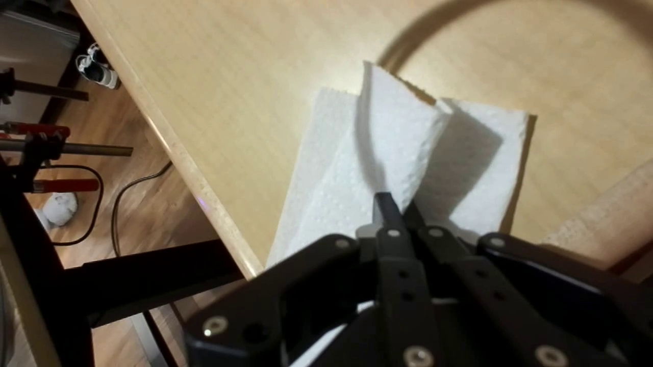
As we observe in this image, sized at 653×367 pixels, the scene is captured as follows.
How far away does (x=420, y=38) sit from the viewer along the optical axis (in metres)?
0.169

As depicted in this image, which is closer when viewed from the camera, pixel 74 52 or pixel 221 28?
pixel 221 28

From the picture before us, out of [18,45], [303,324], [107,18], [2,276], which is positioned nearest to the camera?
[303,324]

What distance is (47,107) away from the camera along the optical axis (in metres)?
1.841

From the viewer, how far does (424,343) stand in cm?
7.1

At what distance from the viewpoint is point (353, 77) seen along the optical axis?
0.609ft

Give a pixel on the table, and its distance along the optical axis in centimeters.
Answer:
(245, 102), 22.2 centimeters

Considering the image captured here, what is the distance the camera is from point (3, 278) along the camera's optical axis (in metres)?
0.428

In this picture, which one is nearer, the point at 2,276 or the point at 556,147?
the point at 556,147

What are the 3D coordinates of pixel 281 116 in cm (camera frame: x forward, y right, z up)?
(20.9, -2.6, 3.8)

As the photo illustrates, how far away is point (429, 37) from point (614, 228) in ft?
0.343

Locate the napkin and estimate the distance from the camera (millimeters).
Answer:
[393,128], 167 millimeters

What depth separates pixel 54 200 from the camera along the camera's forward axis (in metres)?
1.709

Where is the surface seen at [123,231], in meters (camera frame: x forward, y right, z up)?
(1.533, -0.839, -0.194)

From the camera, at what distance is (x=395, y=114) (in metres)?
0.166

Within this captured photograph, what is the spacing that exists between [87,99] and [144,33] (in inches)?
64.40

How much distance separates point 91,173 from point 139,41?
1.645 meters

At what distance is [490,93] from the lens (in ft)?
0.507

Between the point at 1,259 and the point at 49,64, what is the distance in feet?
4.906
